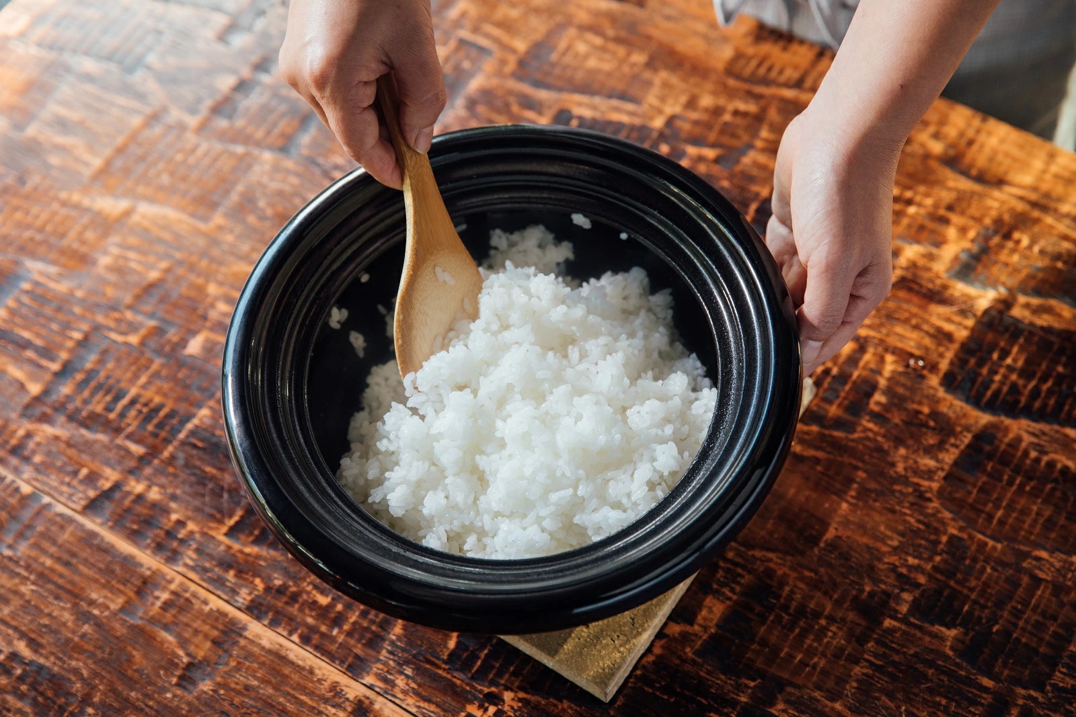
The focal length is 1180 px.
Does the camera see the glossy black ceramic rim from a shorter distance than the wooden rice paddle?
Yes
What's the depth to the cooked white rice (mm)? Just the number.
597
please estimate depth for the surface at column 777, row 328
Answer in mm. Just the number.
555
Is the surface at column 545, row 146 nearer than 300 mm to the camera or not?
No
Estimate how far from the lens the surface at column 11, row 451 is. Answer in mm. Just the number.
671
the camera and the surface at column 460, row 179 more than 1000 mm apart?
No
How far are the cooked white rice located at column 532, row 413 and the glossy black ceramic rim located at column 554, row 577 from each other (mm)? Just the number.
107
